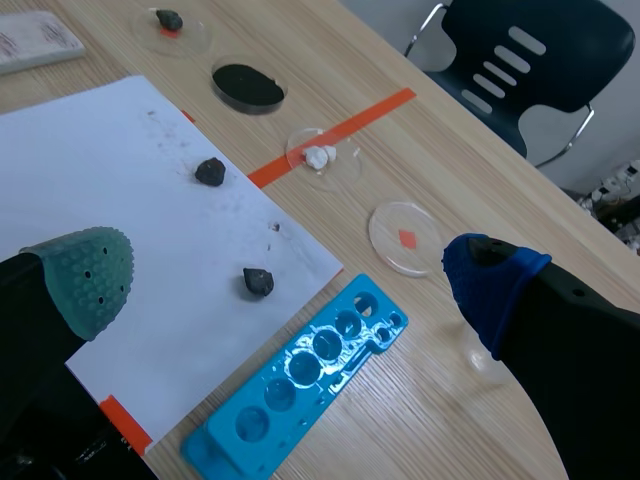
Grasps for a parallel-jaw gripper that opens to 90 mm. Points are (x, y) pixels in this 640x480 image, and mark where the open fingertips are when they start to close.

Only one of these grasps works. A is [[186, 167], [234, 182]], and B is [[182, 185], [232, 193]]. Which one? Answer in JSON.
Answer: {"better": "A", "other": "misses"}

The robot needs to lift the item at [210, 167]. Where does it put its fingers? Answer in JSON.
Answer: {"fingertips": [[185, 169], [234, 179]]}

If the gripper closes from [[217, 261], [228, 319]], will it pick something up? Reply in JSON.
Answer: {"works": false, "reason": "misses"}

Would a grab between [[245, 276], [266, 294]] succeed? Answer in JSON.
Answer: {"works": false, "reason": "too_narrow"}

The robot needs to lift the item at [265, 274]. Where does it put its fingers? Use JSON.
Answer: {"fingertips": [[258, 263], [260, 310]]}

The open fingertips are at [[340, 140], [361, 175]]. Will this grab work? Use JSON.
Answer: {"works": false, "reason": "misses"}

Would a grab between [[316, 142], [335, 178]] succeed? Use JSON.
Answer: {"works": true}

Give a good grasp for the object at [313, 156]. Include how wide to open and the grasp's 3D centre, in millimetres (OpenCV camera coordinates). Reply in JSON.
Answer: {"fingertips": [[298, 142], [339, 171]], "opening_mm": 56, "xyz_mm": [-8, -90, 438]}

